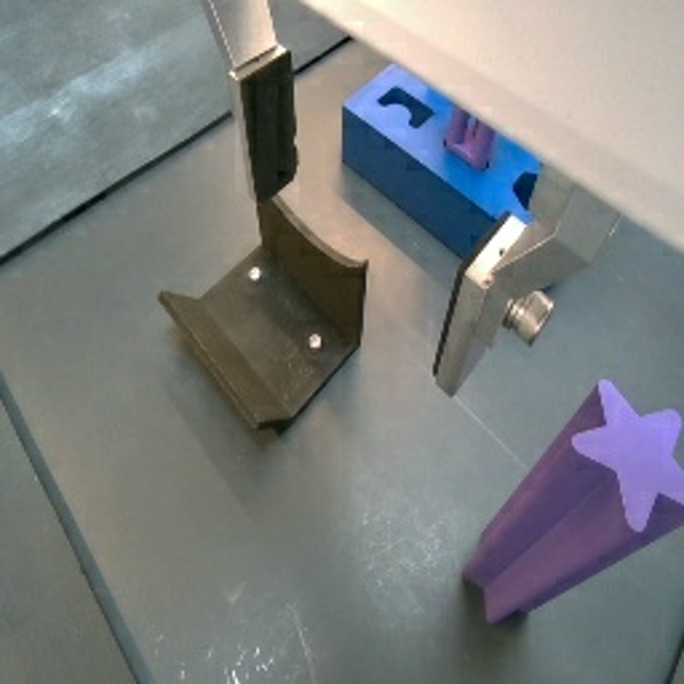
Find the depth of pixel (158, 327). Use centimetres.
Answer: 35.0
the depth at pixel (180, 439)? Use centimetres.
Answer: 30.7
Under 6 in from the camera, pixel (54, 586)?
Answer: no
